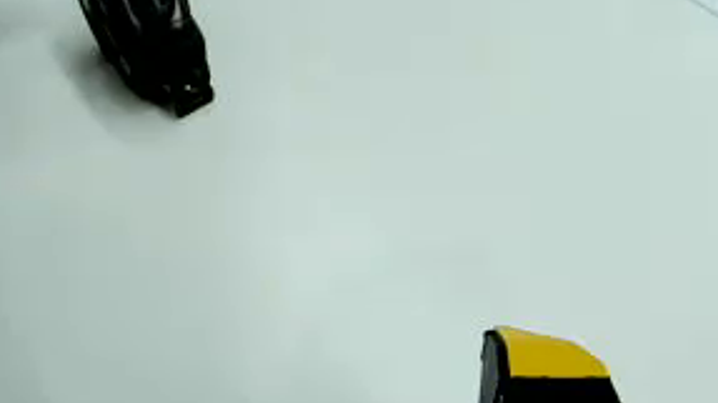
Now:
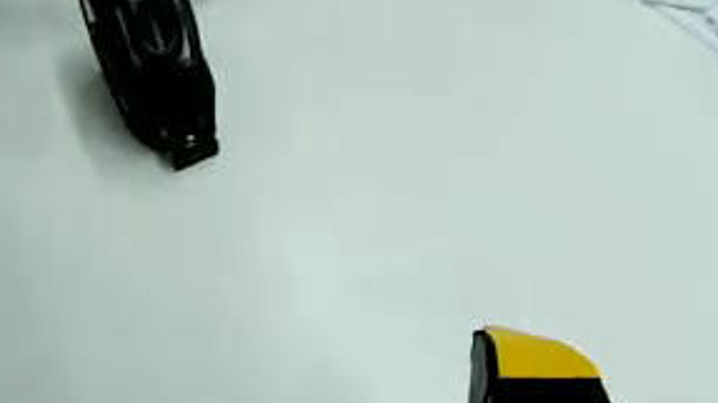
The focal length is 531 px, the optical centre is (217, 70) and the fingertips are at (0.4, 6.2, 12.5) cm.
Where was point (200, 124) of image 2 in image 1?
[196, 74]
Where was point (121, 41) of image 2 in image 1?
[121, 7]
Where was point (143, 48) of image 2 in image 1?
[143, 10]
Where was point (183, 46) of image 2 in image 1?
[175, 8]
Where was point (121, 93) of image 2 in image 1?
[122, 57]
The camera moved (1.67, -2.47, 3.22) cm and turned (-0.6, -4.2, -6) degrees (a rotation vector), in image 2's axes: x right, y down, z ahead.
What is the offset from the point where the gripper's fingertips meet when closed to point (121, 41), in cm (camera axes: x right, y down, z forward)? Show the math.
In image 1: (121, 7)
Lens distortion: small
With the camera's turn undone = (121, 7) rotated by (0.6, 4.2, 6) degrees = (168, -6)
Shift in x = 168 - 121 = 47 px
Pixels from centre = 168 - 217 = -49 px
Depth = (focal length * move right - pixels from centre * move ahead) / shift = (531 * 1.67 - (-49) * 3.22) / 47 = (886.77 - (-157.78)) / 47 = 1044.55 / 47 = 22.2 cm
Right of the camera = (x - centre x) * depth / focal length = (121 - 217) * 22.2 / 531 = -4.0 cm
Down from the camera = (y - centre y) * depth / focal length = (41 - 70) * 22.2 / 531 = -1.2 cm
Offset = (right, down, depth) - fingertips = (-4.0, -1.2, 22.2) - (0.4, 6.2, 12.5) = (-4.4, -7.4, 9.7) cm
Would closing now pinch that exact spot? no
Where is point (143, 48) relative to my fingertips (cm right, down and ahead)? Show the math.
In image 1: (143, 10)
Lens distortion: small
With the camera's turn undone = (143, 10) rotated by (0.6, 4.2, 6) degrees = (189, -1)
Shift in y = -1 - 48 = -49 px
Pixels from centre = -1 - 70 = -71 px
Depth = (focal length * move down - pixels from centre * move ahead) / shift = (531 * (-2.47) - (-71) * 3.22) / (-49) = (-1311.57 - (-228.62)) / (-49) = -1082.95 / (-49) = 22.1 cm
Right of the camera = (x - centre x) * depth / focal length = (143 - 217) * 22.1 / 531 = -3.1 cm
Down from the camera = (y - centre y) * depth / focal length = (48 - 70) * 22.1 / 531 = -0.9 cm
Offset = (right, down, depth) - fingertips = (-3.1, -0.9, 22.1) - (0.4, 6.2, 12.5) = (-3.5, -7.1, 9.6) cm
Would closing now pinch that exact spot? no
